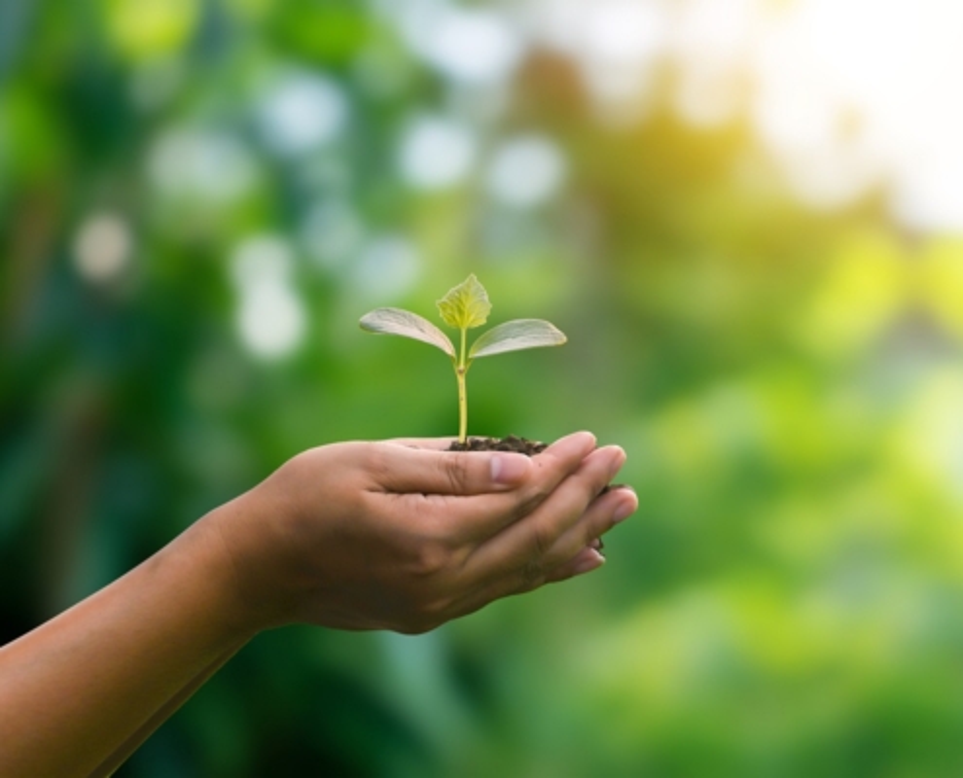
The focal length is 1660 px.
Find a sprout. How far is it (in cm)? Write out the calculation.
Position in the image: (463, 319)
Edge pixels: (362, 321), (565, 341)
Apparent size = √((565 − 362)² + (341 − 321)²) = 204 px
Physical size ≈ 8.3 cm
Distance from the camera = focal length × physical size / apparent size = 1660 × 8.3 / 204 = 67.5 cm
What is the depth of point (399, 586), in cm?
58.2
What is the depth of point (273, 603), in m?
0.600
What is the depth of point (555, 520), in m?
0.592
